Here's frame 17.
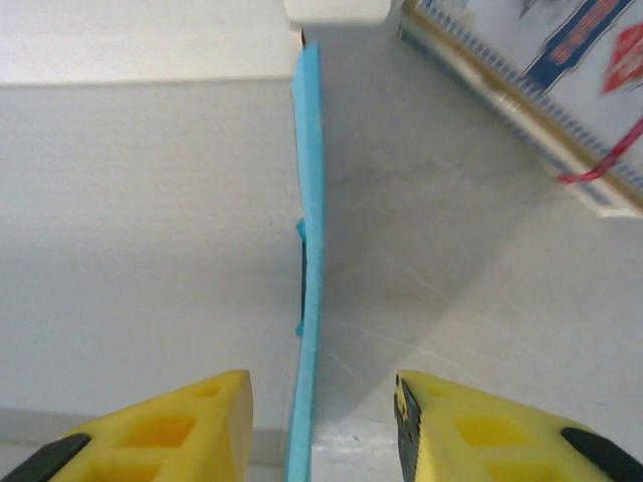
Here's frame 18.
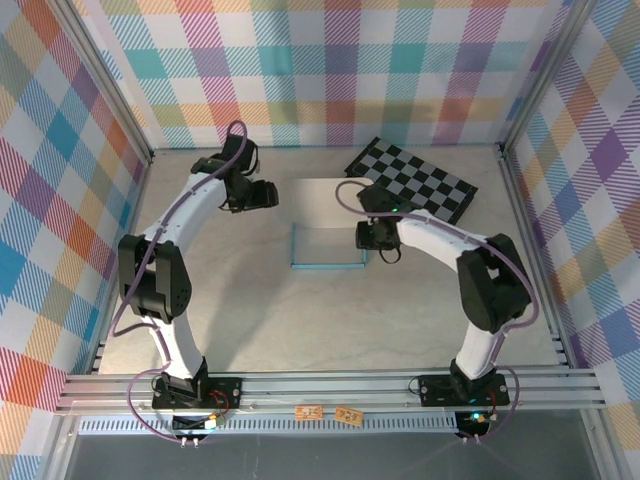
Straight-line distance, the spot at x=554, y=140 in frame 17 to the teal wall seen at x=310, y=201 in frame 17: 7.1 centimetres.
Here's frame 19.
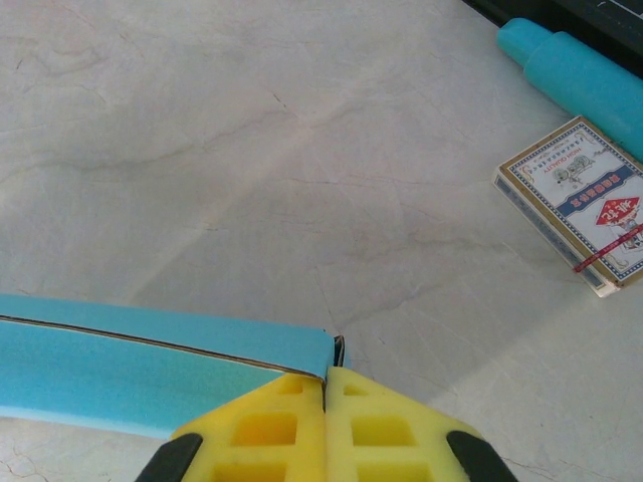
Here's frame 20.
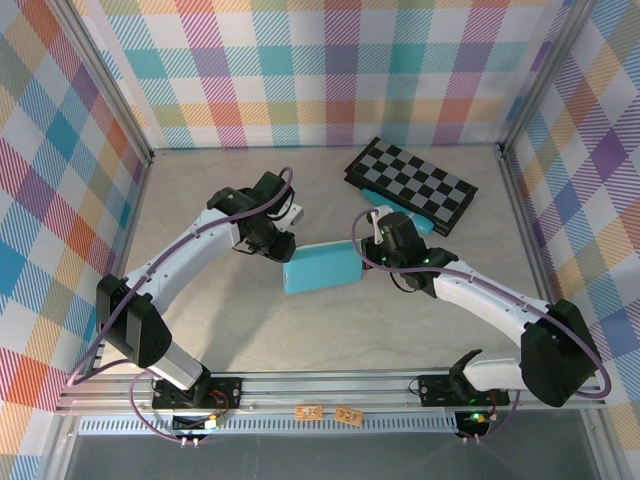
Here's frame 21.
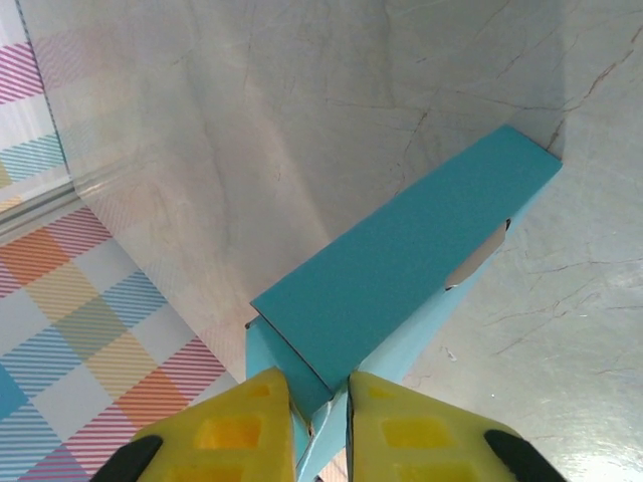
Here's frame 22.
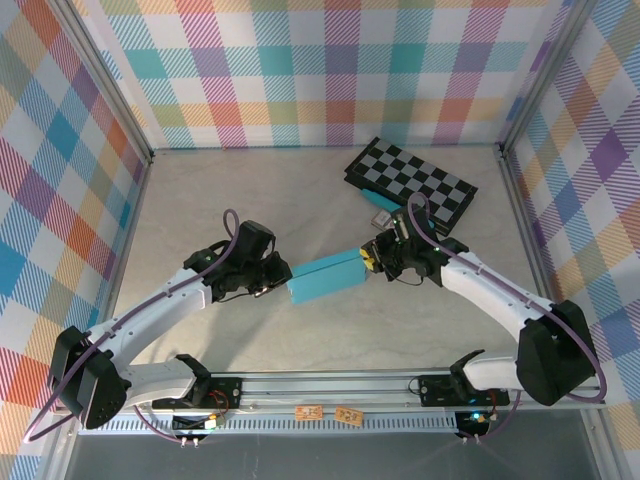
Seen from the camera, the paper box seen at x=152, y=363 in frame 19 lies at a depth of 9.6 centimetres.
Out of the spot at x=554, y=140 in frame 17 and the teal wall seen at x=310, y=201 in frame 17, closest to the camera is the spot at x=554, y=140 in frame 17.
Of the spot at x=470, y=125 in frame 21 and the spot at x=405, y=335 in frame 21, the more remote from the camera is the spot at x=470, y=125 in frame 21.
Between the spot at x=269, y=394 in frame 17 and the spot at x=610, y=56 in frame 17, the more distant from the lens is the spot at x=269, y=394 in frame 17.
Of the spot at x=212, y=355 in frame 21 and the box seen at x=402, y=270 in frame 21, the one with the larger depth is the spot at x=212, y=355 in frame 21.
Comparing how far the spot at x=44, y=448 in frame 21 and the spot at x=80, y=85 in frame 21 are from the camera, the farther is the spot at x=44, y=448 in frame 21.
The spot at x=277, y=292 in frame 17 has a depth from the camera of 13.4 centimetres.
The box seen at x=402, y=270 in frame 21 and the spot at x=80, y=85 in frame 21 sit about 41.8 centimetres from each other.
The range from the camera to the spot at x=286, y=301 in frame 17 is 13.4 centimetres.
